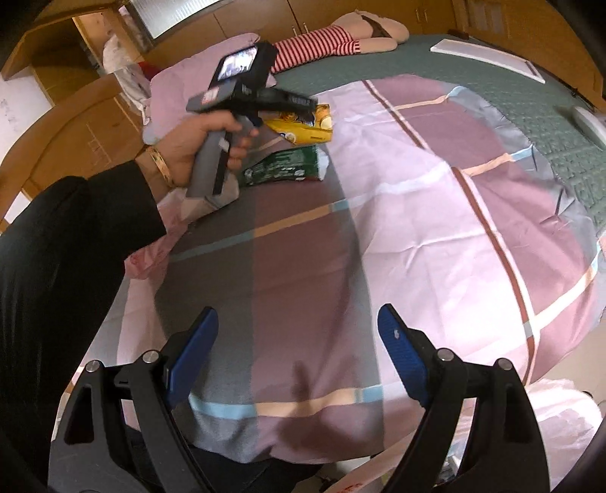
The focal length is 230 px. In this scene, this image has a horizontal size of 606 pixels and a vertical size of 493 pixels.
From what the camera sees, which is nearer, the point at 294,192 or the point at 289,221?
the point at 289,221

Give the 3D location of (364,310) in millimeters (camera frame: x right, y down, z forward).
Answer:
(55, 55, 190)

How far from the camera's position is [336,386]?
16.4cm

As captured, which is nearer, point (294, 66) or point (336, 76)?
point (336, 76)

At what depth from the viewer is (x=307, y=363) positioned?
0.183 m

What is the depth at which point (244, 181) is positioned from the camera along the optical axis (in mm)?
355

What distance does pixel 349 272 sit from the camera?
8.59 inches

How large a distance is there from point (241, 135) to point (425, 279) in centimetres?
25.6

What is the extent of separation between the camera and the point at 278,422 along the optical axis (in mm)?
161

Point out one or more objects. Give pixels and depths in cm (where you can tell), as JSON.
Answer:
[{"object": "green wrapper", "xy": [284, 167], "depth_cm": 31.2}, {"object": "pink wrapper", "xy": [148, 261], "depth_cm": 30.3}, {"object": "white plastic bag", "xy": [553, 413]}, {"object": "paper cup", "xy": [212, 200]}, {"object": "white flat board", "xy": [488, 57]}]

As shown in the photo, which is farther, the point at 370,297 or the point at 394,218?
the point at 394,218

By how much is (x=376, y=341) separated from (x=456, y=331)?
71 millimetres

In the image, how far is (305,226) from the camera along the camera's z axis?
0.885 feet

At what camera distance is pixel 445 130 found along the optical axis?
284 mm

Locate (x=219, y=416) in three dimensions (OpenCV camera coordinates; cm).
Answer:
(-7.8, 16.5, 17.1)

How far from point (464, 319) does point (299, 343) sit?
14.8 cm

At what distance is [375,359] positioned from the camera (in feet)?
0.549

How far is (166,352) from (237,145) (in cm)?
24.6
